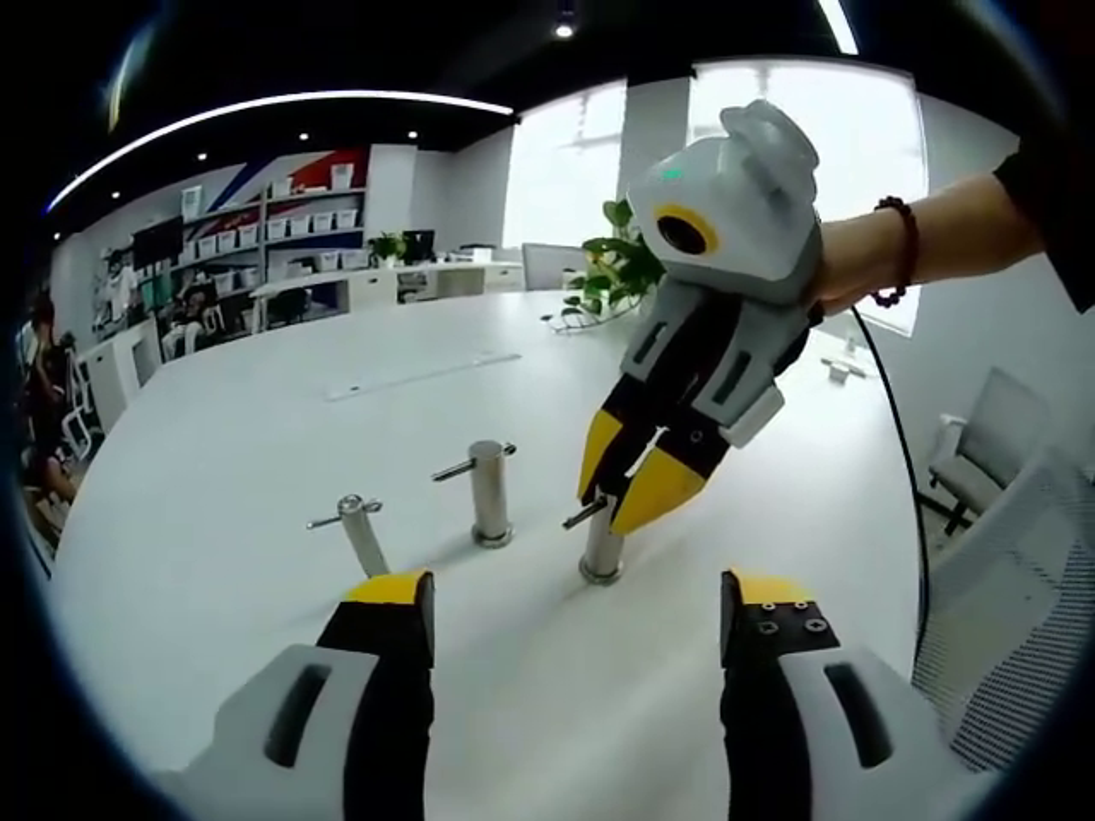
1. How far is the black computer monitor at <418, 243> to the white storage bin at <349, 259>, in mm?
1780 millimetres
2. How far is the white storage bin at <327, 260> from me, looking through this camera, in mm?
3860 millimetres
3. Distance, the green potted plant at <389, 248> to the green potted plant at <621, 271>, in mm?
2971 millimetres
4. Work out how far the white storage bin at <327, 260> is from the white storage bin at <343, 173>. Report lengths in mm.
1341 millimetres
